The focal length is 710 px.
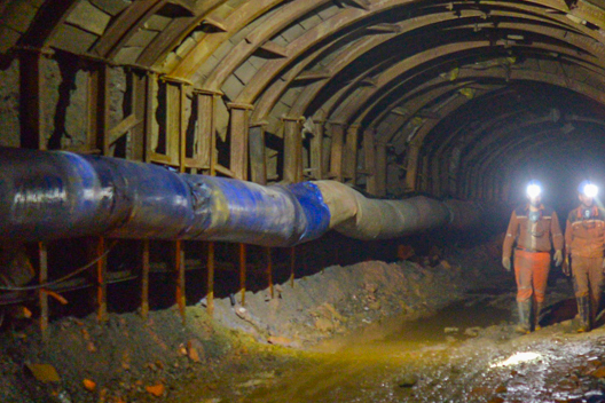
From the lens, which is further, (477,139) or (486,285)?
(477,139)

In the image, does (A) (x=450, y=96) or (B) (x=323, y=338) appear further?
(A) (x=450, y=96)

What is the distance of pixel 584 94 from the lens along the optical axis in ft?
44.5

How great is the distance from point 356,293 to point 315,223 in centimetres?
326

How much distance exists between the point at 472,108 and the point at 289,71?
763cm

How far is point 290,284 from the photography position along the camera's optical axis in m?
11.0

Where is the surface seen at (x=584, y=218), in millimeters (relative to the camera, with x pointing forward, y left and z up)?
(9846, -3965, -234)

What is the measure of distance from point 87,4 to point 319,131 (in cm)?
560

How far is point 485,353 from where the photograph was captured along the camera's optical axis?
8.27 m

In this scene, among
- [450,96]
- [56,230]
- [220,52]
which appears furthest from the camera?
[450,96]

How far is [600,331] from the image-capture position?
30.3 ft

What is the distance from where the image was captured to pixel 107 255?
7613 mm

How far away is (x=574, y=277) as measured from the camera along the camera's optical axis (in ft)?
32.2

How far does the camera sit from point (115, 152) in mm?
8224

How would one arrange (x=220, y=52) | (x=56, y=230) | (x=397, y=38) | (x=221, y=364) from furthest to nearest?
(x=397, y=38), (x=220, y=52), (x=221, y=364), (x=56, y=230)

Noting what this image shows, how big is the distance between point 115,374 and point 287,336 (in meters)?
3.39

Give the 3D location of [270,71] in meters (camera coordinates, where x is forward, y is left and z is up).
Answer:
(9.87, 0.44, 1.81)

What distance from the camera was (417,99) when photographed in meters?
14.5

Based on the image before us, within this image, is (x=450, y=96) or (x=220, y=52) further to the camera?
(x=450, y=96)

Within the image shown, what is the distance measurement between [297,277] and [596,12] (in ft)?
19.3

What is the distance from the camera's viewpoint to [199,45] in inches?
348

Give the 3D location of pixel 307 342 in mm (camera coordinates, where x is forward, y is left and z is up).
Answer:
(9619, -73, -1925)

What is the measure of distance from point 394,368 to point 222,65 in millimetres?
4443
